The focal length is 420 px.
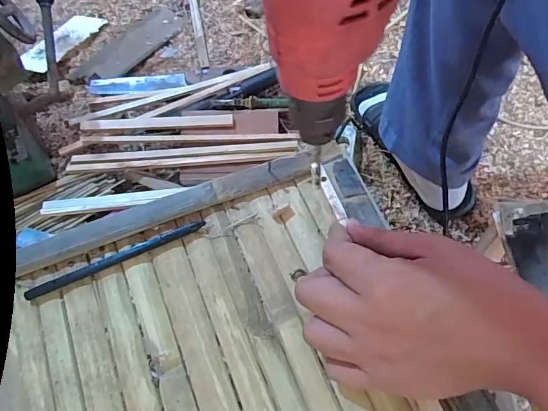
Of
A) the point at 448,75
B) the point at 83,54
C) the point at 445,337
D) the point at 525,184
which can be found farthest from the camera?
the point at 83,54

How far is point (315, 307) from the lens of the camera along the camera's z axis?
0.863 ft

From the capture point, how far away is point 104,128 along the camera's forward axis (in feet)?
2.500

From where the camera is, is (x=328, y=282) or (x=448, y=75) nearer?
(x=328, y=282)

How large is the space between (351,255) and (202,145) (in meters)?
0.545

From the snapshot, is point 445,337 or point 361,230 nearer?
point 445,337

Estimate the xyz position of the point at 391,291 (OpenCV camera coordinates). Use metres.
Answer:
(0.062, 0.045, 0.225)

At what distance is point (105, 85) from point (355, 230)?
75.4 centimetres

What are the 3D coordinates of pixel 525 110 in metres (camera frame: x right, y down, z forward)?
(0.456, -0.171, 0.769)

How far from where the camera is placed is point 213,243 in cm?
32.3

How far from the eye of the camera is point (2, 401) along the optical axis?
277 mm

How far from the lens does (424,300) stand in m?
0.221

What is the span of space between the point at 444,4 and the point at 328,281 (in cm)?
36.0

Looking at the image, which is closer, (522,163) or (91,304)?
(91,304)

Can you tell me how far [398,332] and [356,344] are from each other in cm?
2.7

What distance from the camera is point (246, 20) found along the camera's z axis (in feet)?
3.151

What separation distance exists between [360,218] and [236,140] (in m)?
0.467

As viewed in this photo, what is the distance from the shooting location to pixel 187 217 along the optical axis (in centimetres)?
33.2

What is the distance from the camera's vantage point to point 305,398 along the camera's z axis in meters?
0.271

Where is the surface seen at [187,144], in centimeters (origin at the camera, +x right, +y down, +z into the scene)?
(-15.4, -10.8, 75.1)

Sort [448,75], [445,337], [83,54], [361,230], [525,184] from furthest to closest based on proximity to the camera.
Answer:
[83,54] → [525,184] → [448,75] → [361,230] → [445,337]

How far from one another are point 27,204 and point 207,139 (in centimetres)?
31.6

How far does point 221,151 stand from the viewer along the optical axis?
743 millimetres
